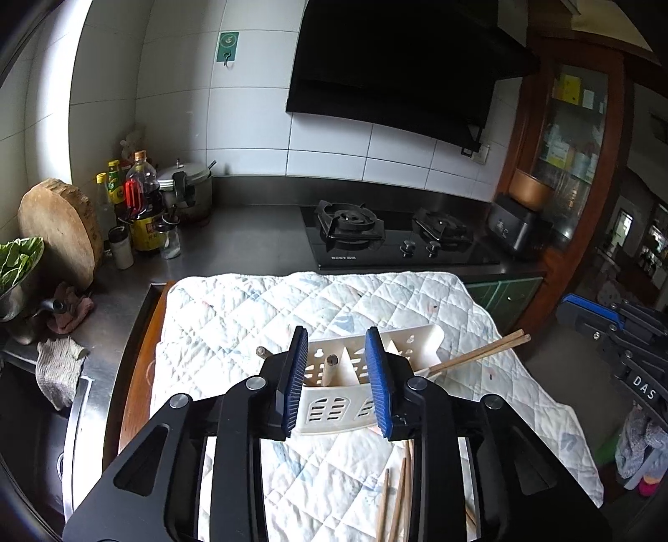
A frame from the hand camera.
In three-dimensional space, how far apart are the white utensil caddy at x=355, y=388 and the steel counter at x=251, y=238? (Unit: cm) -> The 3D distance between the white utensil caddy at x=355, y=388 and the steel counter at x=251, y=238 comes to 63.5 cm.
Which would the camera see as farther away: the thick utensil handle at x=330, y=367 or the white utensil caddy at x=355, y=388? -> Depth comparison of the thick utensil handle at x=330, y=367 and the white utensil caddy at x=355, y=388: the farther is the thick utensil handle.
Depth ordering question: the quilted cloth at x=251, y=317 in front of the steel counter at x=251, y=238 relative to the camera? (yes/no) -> yes
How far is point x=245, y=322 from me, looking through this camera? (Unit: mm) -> The camera sees point x=245, y=322 at a depth of 454 mm.
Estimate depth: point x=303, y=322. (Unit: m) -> In camera coordinates, point x=303, y=322 has a depth of 0.480 m.
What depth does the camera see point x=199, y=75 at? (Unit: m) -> Measured from the camera, point x=199, y=75 is 0.642 m away.
